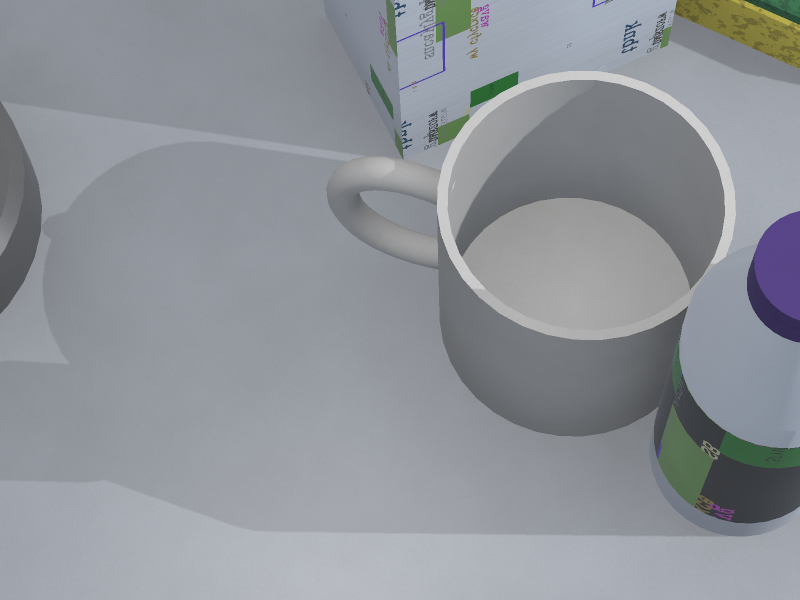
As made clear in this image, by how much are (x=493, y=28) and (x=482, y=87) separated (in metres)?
0.035

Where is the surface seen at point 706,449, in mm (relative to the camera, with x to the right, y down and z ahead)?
(84, 41, 525)

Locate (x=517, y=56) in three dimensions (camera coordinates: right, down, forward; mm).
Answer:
(37, -77, 604)

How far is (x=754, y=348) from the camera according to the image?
476mm

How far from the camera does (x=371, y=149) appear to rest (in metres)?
0.636

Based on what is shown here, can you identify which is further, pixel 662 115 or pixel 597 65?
pixel 597 65

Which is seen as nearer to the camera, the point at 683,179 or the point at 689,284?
the point at 683,179

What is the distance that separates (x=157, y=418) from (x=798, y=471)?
0.202m

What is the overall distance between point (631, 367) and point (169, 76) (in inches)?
7.95

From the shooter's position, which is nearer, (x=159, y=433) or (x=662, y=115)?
(x=662, y=115)

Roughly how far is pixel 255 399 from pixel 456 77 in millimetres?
120

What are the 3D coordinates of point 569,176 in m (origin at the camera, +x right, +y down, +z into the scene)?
(0.054, -0.039, 0.608)

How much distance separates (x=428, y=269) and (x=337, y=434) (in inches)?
2.48

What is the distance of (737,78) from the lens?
642mm

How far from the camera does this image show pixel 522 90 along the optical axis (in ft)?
1.802

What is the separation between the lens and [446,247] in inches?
20.90

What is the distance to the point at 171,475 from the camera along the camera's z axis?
59.4cm

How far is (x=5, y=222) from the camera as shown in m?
0.592

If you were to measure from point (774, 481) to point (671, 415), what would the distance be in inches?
1.34

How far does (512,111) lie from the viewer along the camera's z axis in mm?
556

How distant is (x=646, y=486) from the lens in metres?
0.589
